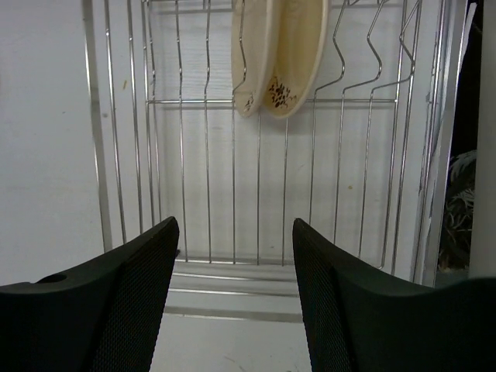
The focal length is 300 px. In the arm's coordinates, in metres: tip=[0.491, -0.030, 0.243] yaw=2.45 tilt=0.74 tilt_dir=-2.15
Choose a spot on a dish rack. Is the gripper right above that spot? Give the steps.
Dish rack: at (343, 166)
Where the gripper would land: (262, 175)
Gap right in the image ≈ 0.099 m
Gap up in the image ≈ 0.013 m
Image right, in the arm's axes = (cos(yaw), sin(yaw)) = (cos(2.45), sin(2.45)) = (-0.770, 0.638)
Image up, in the arm's axes = (-sin(yaw), cos(yaw)) = (-0.638, -0.770)
Move = gap right · image right + gap up · image up = 0.099 · (-0.770, 0.638) + 0.013 · (-0.638, -0.770) = (-0.085, 0.053) m
Goal = tip + move = (0.491, -0.030) + (-0.085, 0.053) = (0.406, 0.023) m
Length of the move = √((-0.085)² + 0.053²) = 0.100 m
Lined up (within 0.02 m)? 0.100 ≥ 0.02, so no
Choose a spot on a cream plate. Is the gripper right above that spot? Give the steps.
Cream plate: at (262, 13)
Where the gripper would land: (262, 175)
Gap right in the image ≈ 0.007 m
Gap up in the image ≈ 0.131 m
Image right, in the arm's axes = (cos(yaw), sin(yaw)) = (cos(2.45), sin(2.45)) = (-0.770, 0.638)
Image up, in the arm's axes = (-sin(yaw), cos(yaw)) = (-0.638, -0.770)
Move = gap right · image right + gap up · image up = 0.007 · (-0.770, 0.638) + 0.131 · (-0.638, -0.770) = (-0.089, -0.096) m
Goal = tip + move = (0.491, -0.030) + (-0.089, -0.096) = (0.402, -0.126) m
Length of the move = √((-0.089)² + (-0.096)²) = 0.131 m
Lined up (within 0.02 m)? 0.131 ≥ 0.02, so no
